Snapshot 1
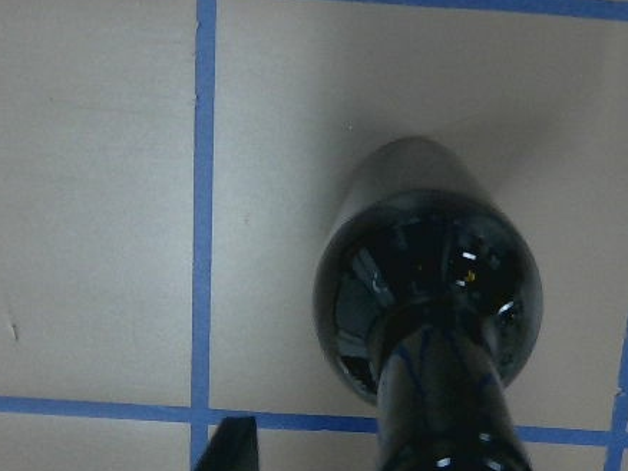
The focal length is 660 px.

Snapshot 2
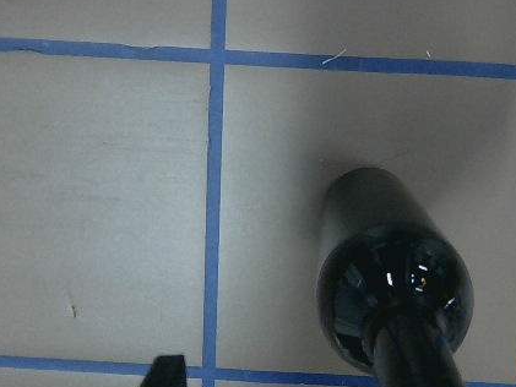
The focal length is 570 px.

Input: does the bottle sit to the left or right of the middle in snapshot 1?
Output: right
